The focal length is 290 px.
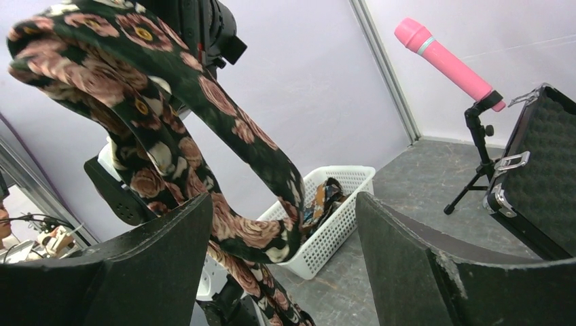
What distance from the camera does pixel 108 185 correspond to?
1.483 feet

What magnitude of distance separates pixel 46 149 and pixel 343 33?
86.5cm

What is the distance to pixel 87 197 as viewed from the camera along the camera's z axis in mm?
746

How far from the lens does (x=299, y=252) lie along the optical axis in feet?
2.028

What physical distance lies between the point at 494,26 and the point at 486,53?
64 millimetres

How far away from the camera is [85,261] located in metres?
0.061

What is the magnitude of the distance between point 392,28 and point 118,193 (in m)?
0.821

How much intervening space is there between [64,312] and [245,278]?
155 millimetres

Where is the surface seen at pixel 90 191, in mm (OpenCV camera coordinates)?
(-501, 71, 745)

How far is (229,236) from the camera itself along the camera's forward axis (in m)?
0.179

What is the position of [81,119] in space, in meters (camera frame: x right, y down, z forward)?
(-0.500, -0.109, 0.710)

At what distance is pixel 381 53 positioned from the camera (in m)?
0.934

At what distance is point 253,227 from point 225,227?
2.0 centimetres

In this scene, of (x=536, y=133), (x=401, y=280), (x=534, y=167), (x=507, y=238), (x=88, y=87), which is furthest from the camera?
(x=507, y=238)

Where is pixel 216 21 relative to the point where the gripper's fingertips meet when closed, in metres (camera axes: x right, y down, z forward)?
(-0.062, -0.146, 0.115)

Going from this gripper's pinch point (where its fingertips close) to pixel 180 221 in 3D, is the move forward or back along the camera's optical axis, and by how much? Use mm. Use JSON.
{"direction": "back", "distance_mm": 47}

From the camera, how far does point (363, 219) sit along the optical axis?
13.4cm

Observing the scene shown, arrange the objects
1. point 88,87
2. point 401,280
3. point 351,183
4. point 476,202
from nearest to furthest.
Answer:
point 401,280 → point 88,87 → point 476,202 → point 351,183

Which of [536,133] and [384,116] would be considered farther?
[384,116]

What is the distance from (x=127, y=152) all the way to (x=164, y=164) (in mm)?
40

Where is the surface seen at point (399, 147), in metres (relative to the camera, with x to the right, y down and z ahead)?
(0.401, -0.058, 1.046)

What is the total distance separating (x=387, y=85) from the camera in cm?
98.0

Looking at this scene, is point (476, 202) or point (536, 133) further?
point (476, 202)

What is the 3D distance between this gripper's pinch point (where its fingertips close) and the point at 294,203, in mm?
14

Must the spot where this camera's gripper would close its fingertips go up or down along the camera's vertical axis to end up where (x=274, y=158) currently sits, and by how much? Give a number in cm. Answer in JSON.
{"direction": "up", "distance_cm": 1.9}

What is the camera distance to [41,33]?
114 mm

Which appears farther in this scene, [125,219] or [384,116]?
[384,116]
